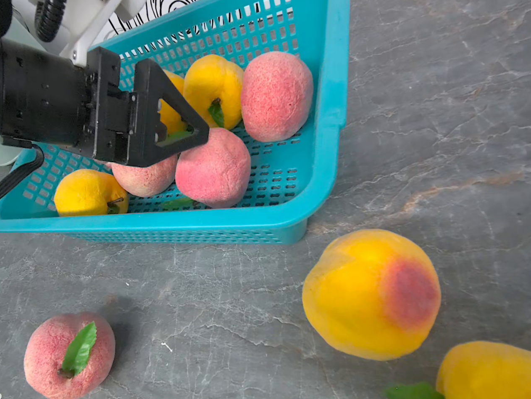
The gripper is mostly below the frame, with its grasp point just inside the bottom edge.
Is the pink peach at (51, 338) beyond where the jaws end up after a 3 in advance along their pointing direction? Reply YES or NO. YES
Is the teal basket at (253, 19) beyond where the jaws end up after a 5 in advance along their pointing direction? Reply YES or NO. YES
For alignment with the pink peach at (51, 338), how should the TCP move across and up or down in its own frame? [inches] 6.0 in to the left / 3.6 in down
